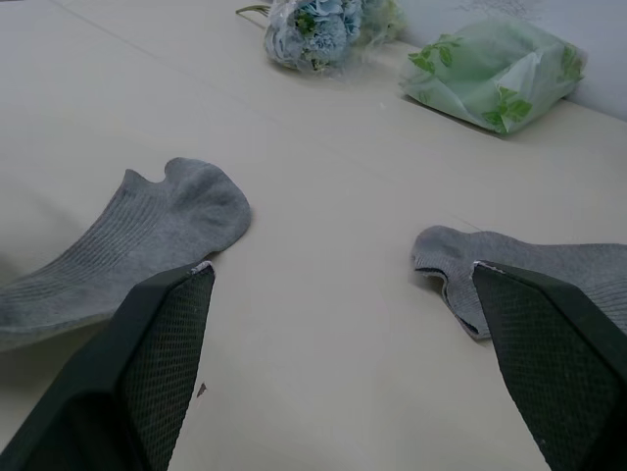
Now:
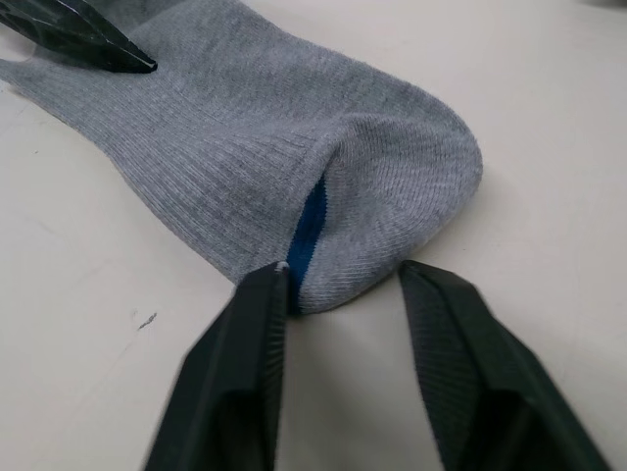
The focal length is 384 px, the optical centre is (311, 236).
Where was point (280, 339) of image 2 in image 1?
on the gripper
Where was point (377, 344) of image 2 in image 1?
out of view
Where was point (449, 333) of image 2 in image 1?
on the gripper
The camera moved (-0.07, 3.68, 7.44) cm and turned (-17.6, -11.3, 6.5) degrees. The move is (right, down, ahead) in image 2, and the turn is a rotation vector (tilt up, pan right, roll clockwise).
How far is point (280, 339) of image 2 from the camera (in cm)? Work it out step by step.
In image 1: it moves with the camera, so can't triangulate
Estimated depth ≈ 7.5 cm
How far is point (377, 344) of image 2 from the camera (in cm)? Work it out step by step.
In image 1: out of view, so can't triangulate
Estimated depth ≈ 9.4 cm
